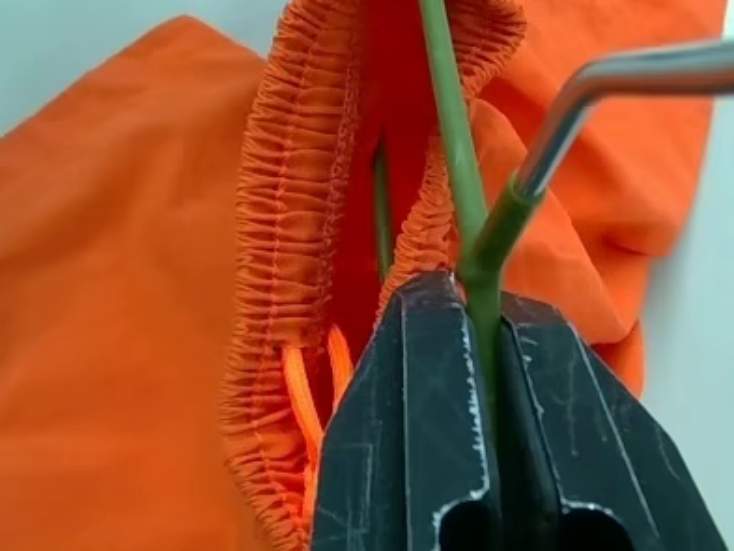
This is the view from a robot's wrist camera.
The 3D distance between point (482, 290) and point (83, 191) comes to 199 mm.
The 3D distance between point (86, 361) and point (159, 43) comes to 129 mm.
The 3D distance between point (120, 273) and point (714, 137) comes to 217 mm.
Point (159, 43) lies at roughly 287 mm from the camera.
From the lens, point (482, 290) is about 82 mm away.
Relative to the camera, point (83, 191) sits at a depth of 247 mm.
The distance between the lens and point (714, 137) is 268 mm.
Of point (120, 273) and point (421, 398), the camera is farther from point (120, 273).
